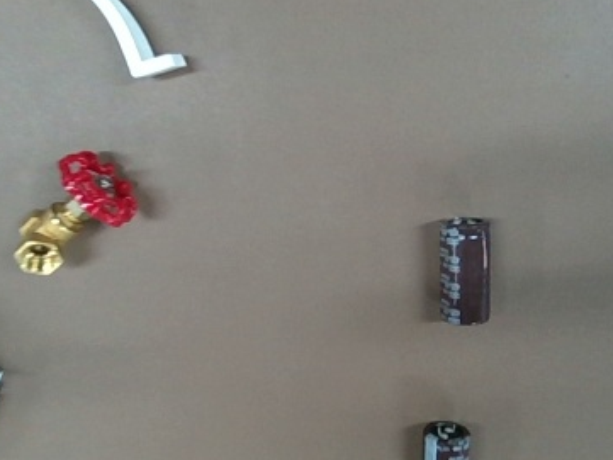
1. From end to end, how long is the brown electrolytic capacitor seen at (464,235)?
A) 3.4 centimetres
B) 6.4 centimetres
B
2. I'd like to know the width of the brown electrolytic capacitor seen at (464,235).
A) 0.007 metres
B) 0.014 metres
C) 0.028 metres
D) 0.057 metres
C
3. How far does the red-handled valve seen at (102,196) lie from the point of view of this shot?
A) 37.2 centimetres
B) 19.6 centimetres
A
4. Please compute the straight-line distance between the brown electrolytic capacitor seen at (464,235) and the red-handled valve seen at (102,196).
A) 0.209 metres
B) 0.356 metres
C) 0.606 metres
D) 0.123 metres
A
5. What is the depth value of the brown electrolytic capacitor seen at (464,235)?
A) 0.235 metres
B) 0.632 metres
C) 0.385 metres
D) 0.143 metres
C
